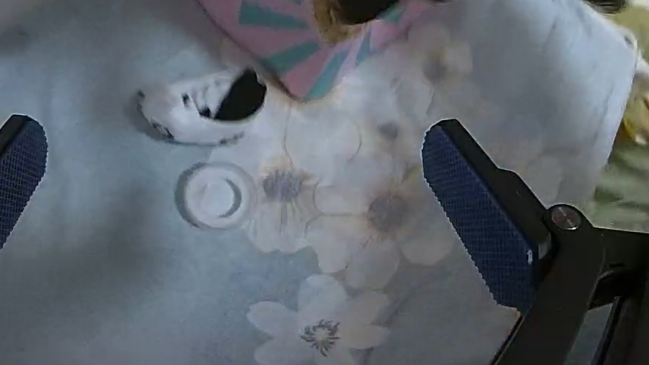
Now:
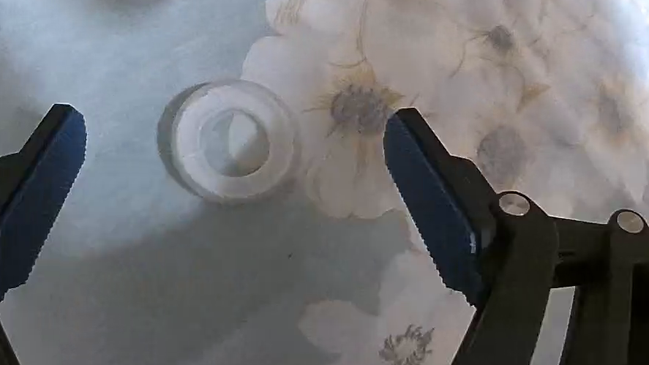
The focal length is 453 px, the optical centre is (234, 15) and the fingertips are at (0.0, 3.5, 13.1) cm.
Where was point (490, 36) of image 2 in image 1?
[381, 130]
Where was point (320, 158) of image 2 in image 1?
[256, 216]
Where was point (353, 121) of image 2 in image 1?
[277, 193]
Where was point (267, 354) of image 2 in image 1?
[226, 332]
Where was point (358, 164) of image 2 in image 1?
[281, 220]
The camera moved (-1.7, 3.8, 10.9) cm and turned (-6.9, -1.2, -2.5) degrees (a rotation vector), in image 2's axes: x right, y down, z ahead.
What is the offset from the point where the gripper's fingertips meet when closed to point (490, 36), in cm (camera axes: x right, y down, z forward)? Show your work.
Same point in image 1: (381, 130)
Lens distortion: too large to triangulate
Estimated depth ~ 19.2 cm
Right of the camera ~ 12.3 cm
Down from the camera ~ 1.0 cm
From the fingertips = (right, down, depth) - fingertips = (12.3, 1.0, 19.2) - (0.0, 3.5, 13.1) = (12.3, -2.5, 6.1) cm
Is that point where the fingertips would close? no
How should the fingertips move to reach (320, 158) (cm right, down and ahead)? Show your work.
Same point in image 1: (256, 216)
Lens distortion: noticeable, but triangulation still works here
With the camera's turn undone = (256, 216) rotated by (6.9, 1.2, 2.5) degrees = (257, 155)
Disparity in x = 257 - 320 = -63 px
Pixels from centre = 257 - 234 = 23 px
Depth = (focal length * move right - pixels from centre * move ahead) / disparity = (453 * (-1.7) - 23 * 10.9) / (-63) = (-770.1 - 250.7) / (-63) = -1020.8 / (-63) = 16.2 cm
Right of the camera ~ 3.2 cm
Down from the camera ~ 5.4 cm
From the fingertips = (right, down, depth) - fingertips = (3.2, 5.4, 16.2) - (0.0, 3.5, 13.1) = (3.2, 1.9, 3.1) cm
Is that point where the fingertips would close? no
